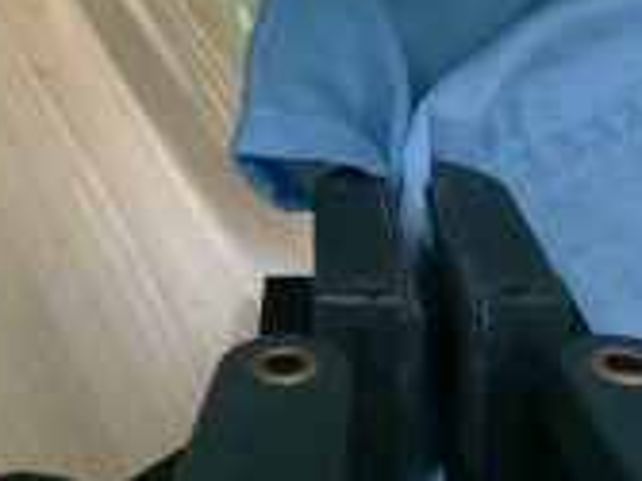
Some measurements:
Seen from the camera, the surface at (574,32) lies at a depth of 12 centimeters.
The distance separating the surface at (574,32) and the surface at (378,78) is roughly 3 centimeters.
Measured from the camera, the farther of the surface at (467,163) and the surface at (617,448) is the surface at (467,163).
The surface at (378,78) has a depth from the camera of 12 centimeters.
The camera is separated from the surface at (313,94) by 12 centimeters.
